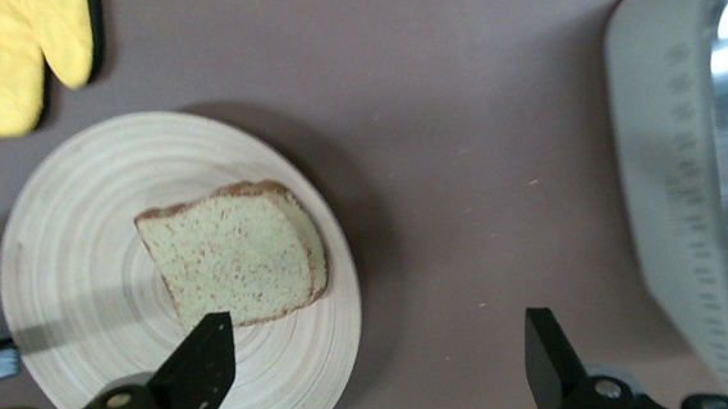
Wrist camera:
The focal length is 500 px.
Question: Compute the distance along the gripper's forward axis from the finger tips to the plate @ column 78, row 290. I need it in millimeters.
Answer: 244

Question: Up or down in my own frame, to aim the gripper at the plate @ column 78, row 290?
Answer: down

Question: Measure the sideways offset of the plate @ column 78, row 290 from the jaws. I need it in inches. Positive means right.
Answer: -10.6

